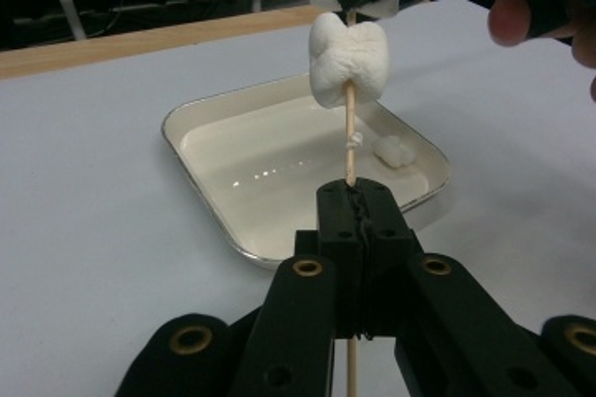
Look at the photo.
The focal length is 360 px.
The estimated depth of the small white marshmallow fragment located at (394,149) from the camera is 253 millimetres.
